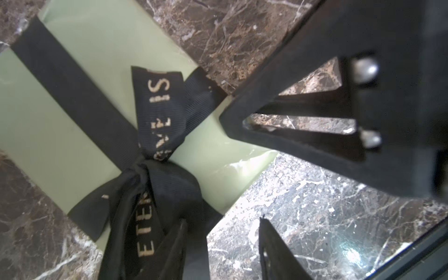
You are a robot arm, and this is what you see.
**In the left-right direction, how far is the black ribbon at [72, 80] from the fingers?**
9.3cm to the left, approximately.

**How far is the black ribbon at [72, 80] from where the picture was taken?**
Close to 9.7cm.

